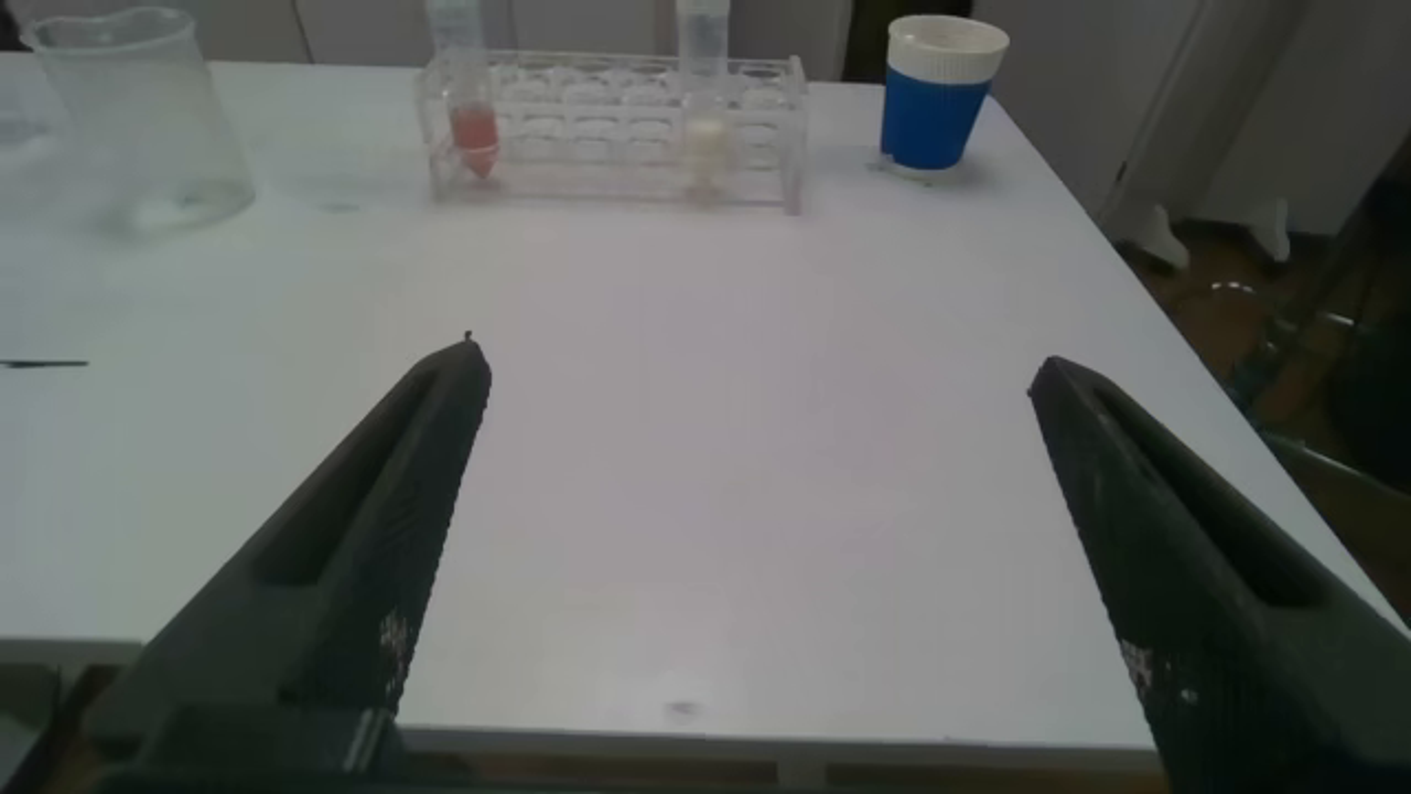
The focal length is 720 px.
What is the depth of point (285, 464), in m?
0.30
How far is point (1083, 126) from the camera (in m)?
1.48
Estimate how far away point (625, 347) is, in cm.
36.3
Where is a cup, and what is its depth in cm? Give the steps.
Pixel: (949, 47)
Opposite edges: (887, 93), (981, 100)
Size in the image = sqrt((981 - 887)^2 + (100 - 93)^2) = 94 px
Actual size: about 6.1 cm
Depth = focal length * actual size / size in the image = 720 * 6.1 / 94 = 46.7 cm
